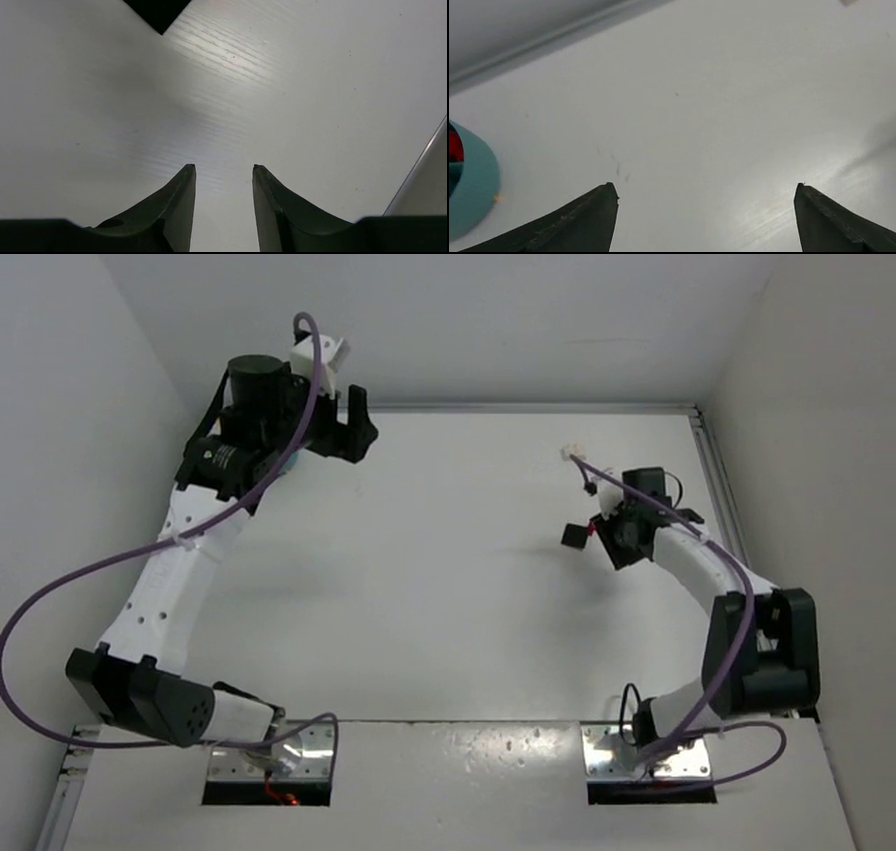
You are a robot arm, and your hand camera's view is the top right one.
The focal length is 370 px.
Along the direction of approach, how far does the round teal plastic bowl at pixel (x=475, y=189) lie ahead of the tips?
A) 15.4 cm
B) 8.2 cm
A
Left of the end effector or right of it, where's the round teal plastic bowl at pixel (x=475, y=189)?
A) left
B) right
A
